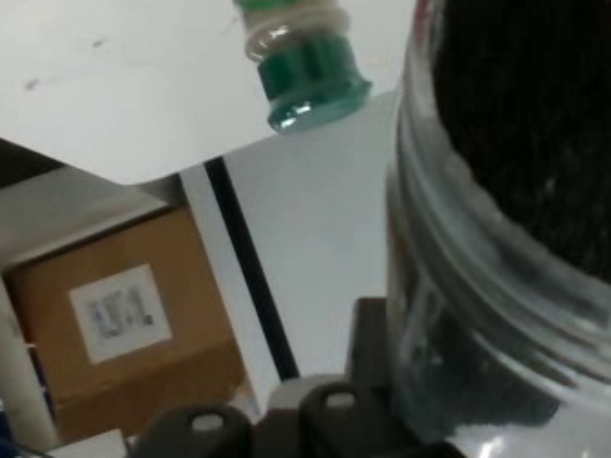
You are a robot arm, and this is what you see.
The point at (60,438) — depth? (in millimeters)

1296 mm

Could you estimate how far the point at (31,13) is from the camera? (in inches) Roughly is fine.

19 in

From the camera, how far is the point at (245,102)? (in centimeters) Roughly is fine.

71 cm

